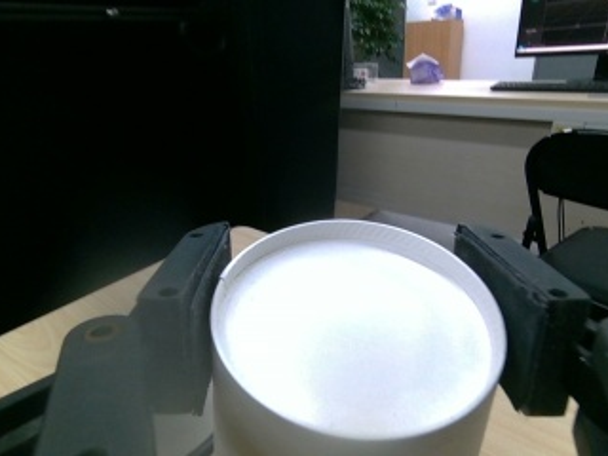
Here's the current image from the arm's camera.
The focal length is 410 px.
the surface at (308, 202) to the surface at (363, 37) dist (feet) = 9.6
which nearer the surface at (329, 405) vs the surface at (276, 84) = surface at (329, 405)
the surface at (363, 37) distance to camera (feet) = 12.5
